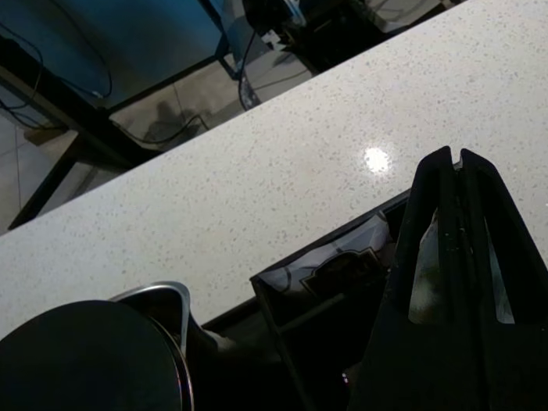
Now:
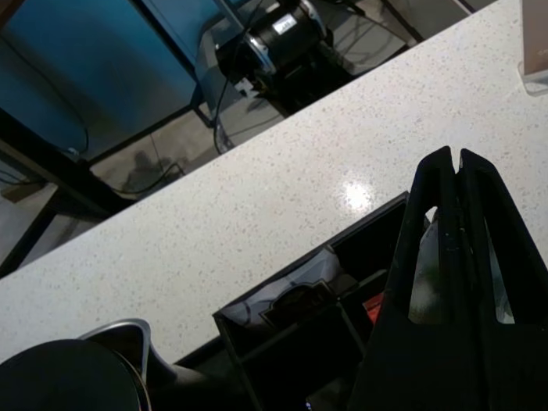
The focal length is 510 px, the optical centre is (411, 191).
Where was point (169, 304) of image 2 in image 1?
[198, 261]
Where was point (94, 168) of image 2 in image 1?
[114, 116]
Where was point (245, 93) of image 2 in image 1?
[272, 46]
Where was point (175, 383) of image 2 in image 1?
[216, 354]
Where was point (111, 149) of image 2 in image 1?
[132, 97]
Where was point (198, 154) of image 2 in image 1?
[221, 107]
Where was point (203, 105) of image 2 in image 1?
[229, 56]
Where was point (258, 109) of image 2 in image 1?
[285, 63]
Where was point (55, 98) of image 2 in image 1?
[79, 41]
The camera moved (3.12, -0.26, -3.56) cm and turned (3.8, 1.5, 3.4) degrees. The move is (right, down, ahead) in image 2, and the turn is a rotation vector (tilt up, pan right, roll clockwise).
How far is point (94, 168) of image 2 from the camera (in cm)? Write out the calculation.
Same point in image 1: (114, 116)
Lens distortion: small
Without the rotation = (114, 116) rotated by (-3.8, -1.5, -3.4) degrees = (95, 168)
Shift in x = 95 - 94 = 1 px, too small to triangulate
Estimated depth ≈ 163.9 cm
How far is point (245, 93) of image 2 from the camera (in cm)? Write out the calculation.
Same point in image 1: (272, 46)
Lens distortion: small
Without the rotation = (272, 46) rotated by (-3.8, -1.5, -3.4) degrees = (253, 90)
Shift in x = 253 - 245 = 8 px, too small to triangulate
Estimated depth ≈ 143.1 cm
